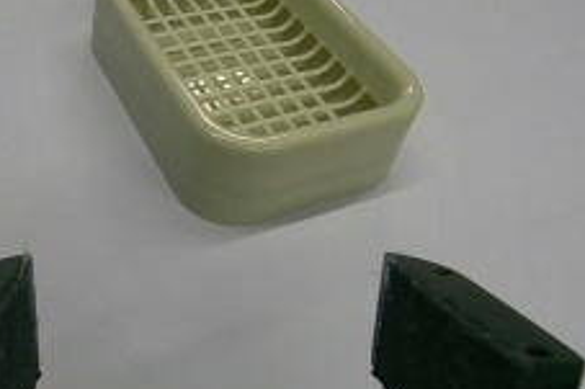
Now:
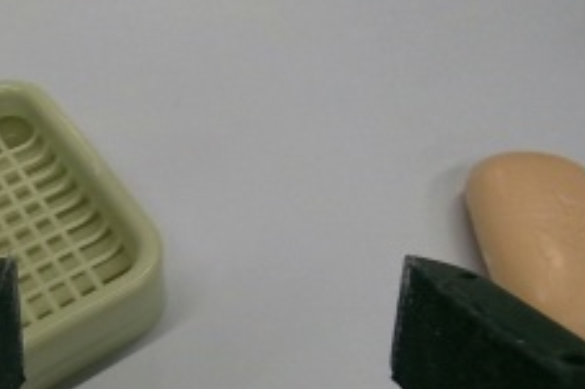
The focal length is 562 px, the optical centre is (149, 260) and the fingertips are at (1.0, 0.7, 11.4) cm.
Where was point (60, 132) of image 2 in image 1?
out of view
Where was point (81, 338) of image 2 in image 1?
[314, 166]
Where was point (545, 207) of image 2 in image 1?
out of view
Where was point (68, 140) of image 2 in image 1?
out of view
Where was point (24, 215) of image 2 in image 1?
[259, 57]
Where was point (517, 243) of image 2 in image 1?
out of view
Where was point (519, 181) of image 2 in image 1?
out of view
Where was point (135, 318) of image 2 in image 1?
[369, 163]
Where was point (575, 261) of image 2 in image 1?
out of view
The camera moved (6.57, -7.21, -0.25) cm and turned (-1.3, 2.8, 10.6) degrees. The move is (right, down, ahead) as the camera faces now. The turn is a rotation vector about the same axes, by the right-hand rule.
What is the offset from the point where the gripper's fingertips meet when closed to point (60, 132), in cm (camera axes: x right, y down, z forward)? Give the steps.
Same point in image 1: out of view, so can't triangulate
Depth ~ 22.5 cm
Right of the camera = (x - centre x) * depth / focal length = (60 - 149) * 22.5 / 562 = -3.6 cm
Down from the camera = (y - centre y) * depth / focal length = (132 - 260) * 22.5 / 562 = -5.1 cm
From the fingertips = (right, down, depth) - fingertips = (-3.6, -5.1, 22.5) - (1.0, 0.7, 11.4) = (-4.6, -5.8, 11.1) cm
Would the fingertips close on that exact spot? no
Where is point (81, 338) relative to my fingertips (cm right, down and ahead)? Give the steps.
Same point in image 1: (314, 166)
Lens distortion: small
With the camera's turn undone = (314, 166) rotated by (1.3, -2.8, -10.6) degrees = (264, 128)
Disparity in y = 128 - 338 = -210 px
Pixels from centre = 128 - 260 = -132 px
Depth = (focal length * move down - pixels from centre * move ahead) / disparity = (562 * (-7.21) - (-132) * (-0.25)) / (-210) = (-4052.02 - 33) / (-210) = -4085.02 / (-210) = 19.5 cm
Right of the camera = (x - centre x) * depth / focal length = (81 - 149) * 19.5 / 562 = -2.4 cm
Down from the camera = (y - centre y) * depth / focal length = (338 - 260) * 19.5 / 562 = 2.7 cm
From the fingertips = (right, down, depth) - fingertips = (-2.4, 2.7, 19.5) - (1.0, 0.7, 11.4) = (-3.4, 2.0, 8.1) cm
Would the fingertips close on that exact spot? no
